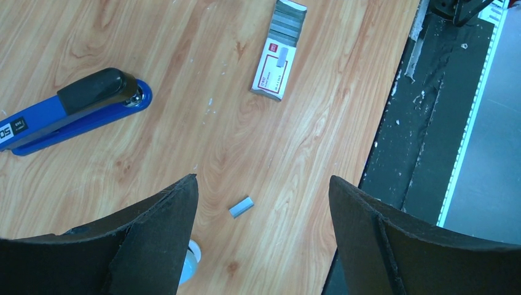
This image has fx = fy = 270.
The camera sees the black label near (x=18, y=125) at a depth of 0.249 meters.
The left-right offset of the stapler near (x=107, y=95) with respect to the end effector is 0.145 meters left.
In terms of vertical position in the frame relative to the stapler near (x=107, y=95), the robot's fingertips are further down.
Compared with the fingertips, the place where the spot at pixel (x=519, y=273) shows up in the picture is lower.
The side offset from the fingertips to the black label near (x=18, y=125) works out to 0.233 meters left.
